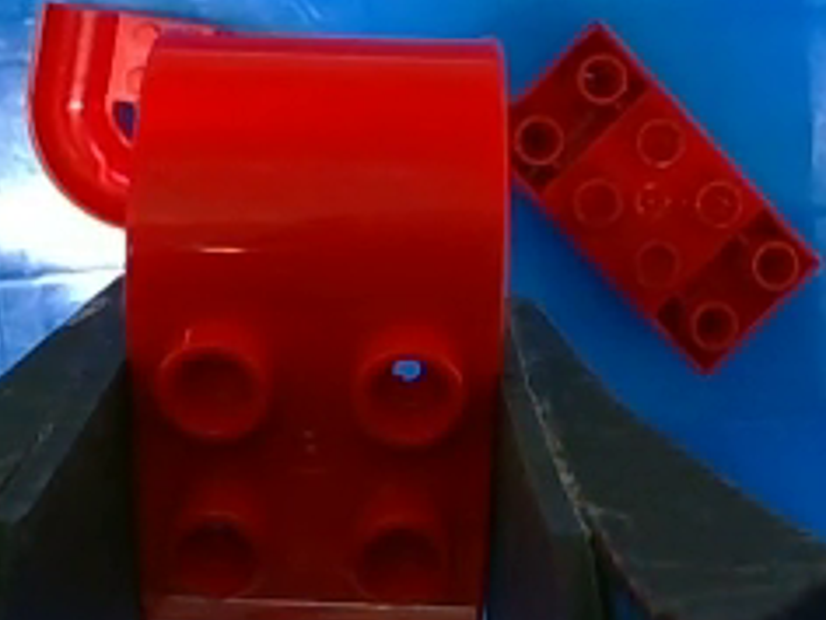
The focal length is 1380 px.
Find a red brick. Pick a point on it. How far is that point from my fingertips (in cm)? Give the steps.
Where the fingertips would meet: at (321, 317), depth ≈ 14.9 cm
Red brick: at (313, 380), depth ≈ 12.0 cm
Ahead = object depth − fingertip depth = 12.0 − 14.9 = -2.9 cm
Right of the fingertips ≈ 0.0 cm
Down from the fingertips ≈ 0.2 cm
Distance = √(ahead² + right² + down²) = √((-2.9)² + 0.0² + 0.2²) = 2.9 cm
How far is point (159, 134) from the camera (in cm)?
11.9
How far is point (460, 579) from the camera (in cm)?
12.4
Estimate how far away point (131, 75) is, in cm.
24.5
